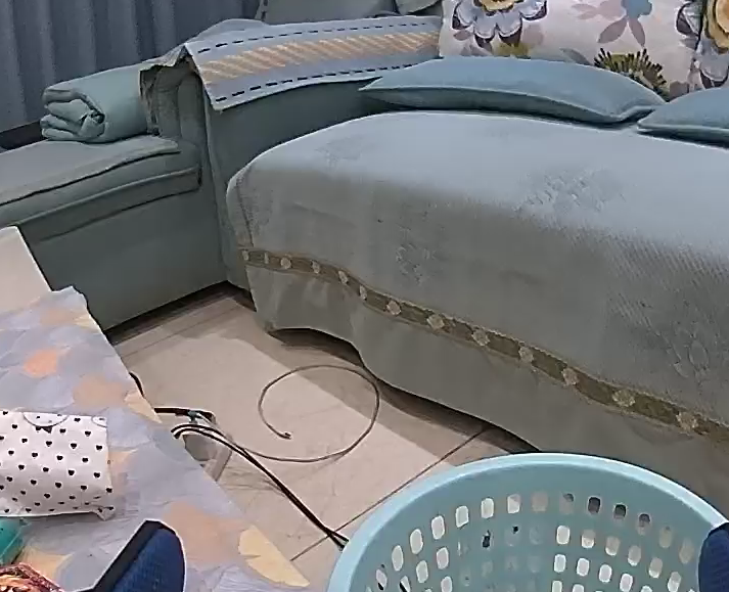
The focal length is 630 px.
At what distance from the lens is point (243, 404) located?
3.804 ft

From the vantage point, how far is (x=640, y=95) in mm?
1069

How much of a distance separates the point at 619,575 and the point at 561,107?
2.827ft

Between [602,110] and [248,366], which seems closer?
[602,110]

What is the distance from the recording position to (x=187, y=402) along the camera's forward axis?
46.48 inches

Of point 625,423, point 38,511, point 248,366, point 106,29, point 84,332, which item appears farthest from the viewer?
point 106,29

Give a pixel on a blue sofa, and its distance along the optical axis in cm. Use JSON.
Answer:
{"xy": [705, 269], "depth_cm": 59.3}

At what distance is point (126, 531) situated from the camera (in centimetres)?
31.7

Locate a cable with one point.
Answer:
[286,443]

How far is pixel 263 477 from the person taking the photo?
3.131ft

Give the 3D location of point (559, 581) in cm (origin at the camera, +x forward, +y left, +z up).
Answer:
(45.9, -15.6, -23.2)

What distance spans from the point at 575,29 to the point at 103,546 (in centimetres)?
126.7

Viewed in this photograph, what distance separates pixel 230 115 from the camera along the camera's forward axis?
4.164ft

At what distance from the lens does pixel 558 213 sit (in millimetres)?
739

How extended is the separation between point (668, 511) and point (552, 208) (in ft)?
1.477

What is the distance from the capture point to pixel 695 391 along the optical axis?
2.094 feet

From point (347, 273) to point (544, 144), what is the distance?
40.4 cm

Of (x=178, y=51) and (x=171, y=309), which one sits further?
(x=171, y=309)

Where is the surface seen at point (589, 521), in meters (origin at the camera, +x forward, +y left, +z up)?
(0.433, -0.168, -0.170)
